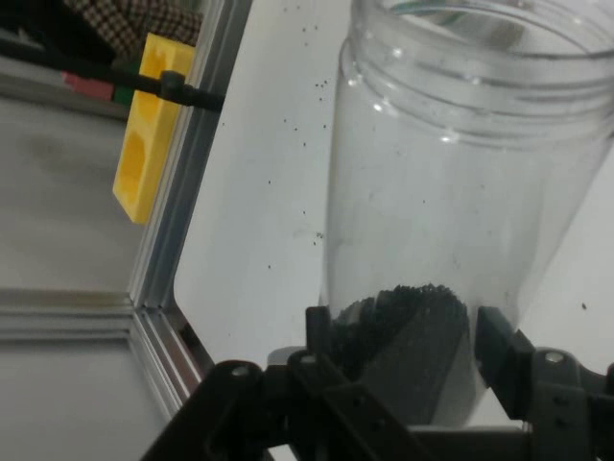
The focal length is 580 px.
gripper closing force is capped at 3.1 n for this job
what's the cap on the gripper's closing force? 3.1 n
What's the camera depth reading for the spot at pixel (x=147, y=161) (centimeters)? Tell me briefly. 97.3 centimeters.
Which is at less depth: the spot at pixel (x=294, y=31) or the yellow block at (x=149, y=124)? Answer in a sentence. The spot at pixel (x=294, y=31) is in front.
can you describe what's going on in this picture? a black gripper is at a clear jar with some dark granules in the bottom, over a white surface with a few dark specks scattered on it.
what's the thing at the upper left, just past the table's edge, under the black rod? a yellow block with hollows in it
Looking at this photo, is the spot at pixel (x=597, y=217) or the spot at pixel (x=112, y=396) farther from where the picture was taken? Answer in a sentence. The spot at pixel (x=112, y=396) sits farther back.
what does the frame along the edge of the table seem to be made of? it looks like it's made of metal, probably aluminum.
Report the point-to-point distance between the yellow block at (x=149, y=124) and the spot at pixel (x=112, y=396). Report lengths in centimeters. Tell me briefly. Around 44.4 centimeters, point to point.
